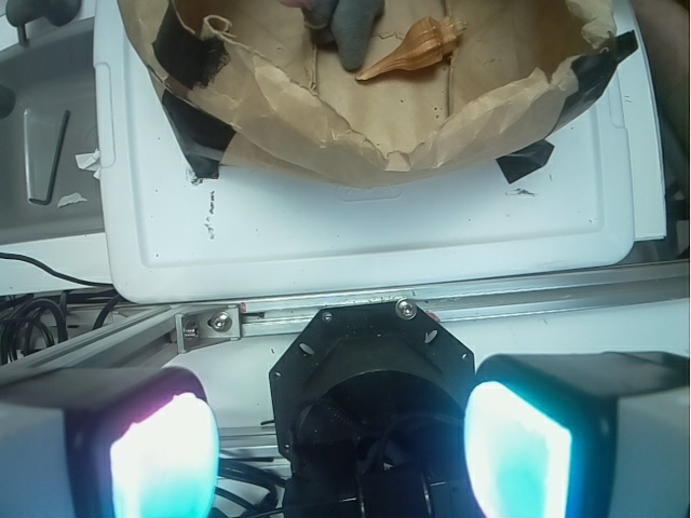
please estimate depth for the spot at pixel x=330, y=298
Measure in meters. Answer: 0.316 m.
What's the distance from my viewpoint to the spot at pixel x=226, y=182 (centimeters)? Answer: 32.0 cm.
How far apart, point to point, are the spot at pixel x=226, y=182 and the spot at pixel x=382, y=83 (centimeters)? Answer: 16.1 cm.
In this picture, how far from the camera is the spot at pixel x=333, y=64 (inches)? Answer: 11.7 in.
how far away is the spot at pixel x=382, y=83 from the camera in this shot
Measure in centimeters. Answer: 29.7 cm.
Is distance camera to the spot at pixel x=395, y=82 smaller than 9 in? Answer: No.
